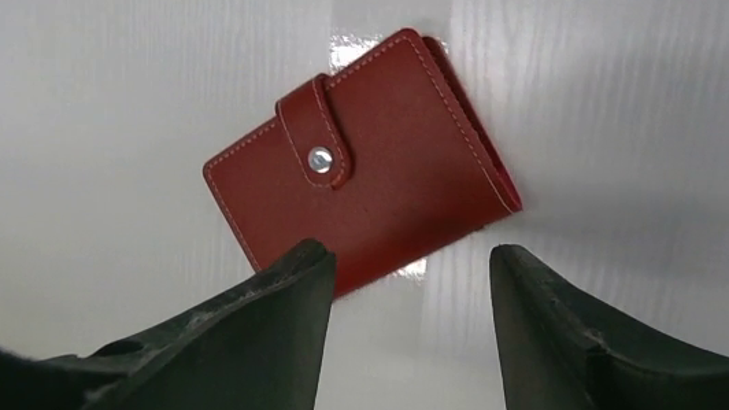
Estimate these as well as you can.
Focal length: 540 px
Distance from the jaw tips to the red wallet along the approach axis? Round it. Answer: Estimated 0.06 m.
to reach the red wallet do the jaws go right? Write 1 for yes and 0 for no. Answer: 0
